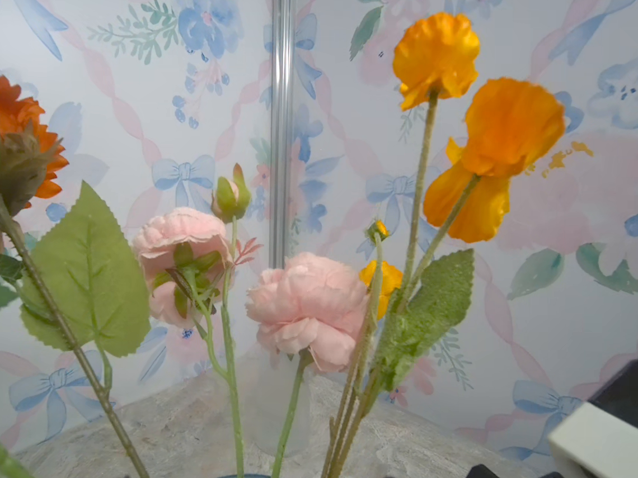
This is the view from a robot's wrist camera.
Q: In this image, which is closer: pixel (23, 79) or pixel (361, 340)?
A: In the comparison between pixel (23, 79) and pixel (361, 340), the closer to the camera is pixel (361, 340).
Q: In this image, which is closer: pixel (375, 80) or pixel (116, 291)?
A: In the comparison between pixel (375, 80) and pixel (116, 291), the closer to the camera is pixel (116, 291).
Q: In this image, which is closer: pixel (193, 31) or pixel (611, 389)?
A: In the comparison between pixel (193, 31) and pixel (611, 389), the closer to the camera is pixel (611, 389).
